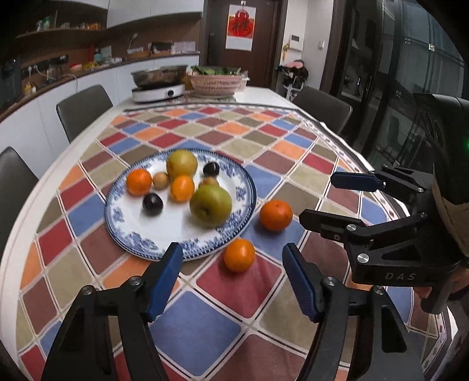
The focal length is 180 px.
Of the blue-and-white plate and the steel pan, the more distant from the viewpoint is the steel pan.
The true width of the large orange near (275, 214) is 4 centimetres.
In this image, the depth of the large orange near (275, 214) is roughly 20 centimetres.
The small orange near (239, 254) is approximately 3 centimetres in width.
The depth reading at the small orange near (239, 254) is 17 centimetres.
